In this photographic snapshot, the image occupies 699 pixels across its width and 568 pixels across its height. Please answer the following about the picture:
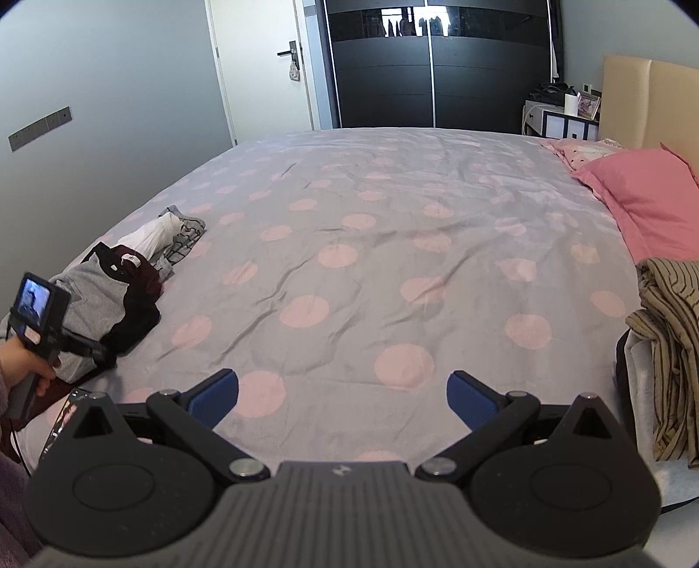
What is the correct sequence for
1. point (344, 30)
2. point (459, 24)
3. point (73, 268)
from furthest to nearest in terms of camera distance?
1. point (344, 30)
2. point (459, 24)
3. point (73, 268)

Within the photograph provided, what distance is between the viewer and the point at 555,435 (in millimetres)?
62

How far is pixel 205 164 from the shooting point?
1344 millimetres

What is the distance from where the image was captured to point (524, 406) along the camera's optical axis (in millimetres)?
80

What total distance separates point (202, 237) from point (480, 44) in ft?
7.440

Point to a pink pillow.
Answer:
[642, 196]

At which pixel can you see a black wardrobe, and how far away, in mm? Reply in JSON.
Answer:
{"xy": [437, 65], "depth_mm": 1864}

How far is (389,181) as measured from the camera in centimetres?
86.5

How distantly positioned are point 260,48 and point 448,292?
263.2cm

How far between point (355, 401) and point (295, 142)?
1.320 m

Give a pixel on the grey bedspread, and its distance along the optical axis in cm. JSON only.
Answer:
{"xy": [371, 244], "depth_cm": 61.6}

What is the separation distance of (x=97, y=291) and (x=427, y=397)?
581mm

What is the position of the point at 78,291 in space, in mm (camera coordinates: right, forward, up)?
(-501, 467, 7)

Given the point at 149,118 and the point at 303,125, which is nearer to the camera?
the point at 149,118

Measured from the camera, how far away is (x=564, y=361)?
0.359 m

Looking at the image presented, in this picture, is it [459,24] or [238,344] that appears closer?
[238,344]

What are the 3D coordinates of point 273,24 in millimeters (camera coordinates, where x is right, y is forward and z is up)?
(-560, 1860, 2101)

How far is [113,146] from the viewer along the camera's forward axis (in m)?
1.502

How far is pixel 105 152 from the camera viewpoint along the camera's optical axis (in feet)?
4.784

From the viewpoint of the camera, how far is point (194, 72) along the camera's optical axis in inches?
77.22
